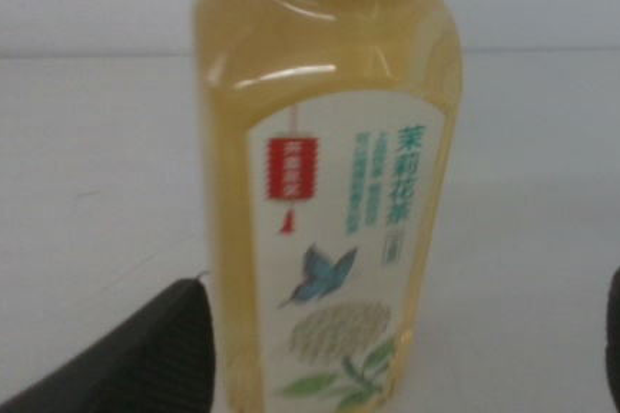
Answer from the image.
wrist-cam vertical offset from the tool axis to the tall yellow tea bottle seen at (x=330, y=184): up: 1.2 cm
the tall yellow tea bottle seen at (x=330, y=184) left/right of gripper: left
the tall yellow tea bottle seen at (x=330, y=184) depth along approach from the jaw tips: 3.1 cm
